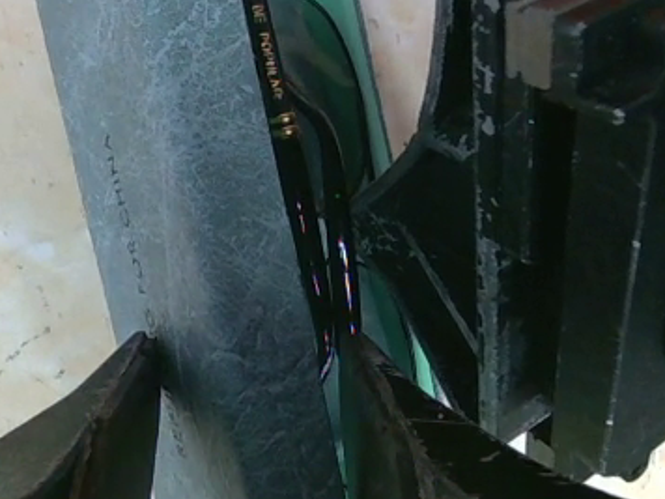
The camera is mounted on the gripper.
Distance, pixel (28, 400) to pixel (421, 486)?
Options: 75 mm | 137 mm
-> 137 mm
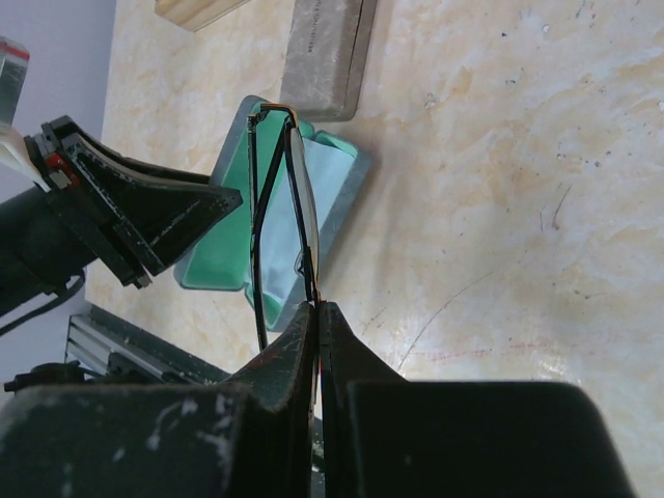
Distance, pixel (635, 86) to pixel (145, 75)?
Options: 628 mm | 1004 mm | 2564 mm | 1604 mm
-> 628 mm
